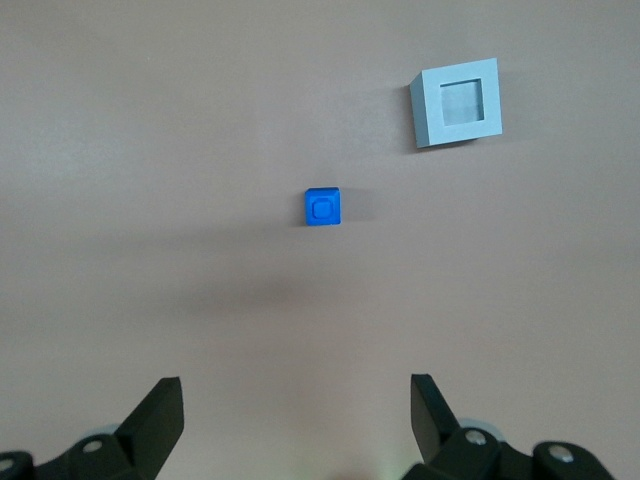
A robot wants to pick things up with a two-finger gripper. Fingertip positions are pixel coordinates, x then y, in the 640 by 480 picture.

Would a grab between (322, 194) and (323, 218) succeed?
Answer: No

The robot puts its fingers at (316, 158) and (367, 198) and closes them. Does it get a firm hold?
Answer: No

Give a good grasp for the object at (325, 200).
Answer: [[299, 207], [347, 205]]

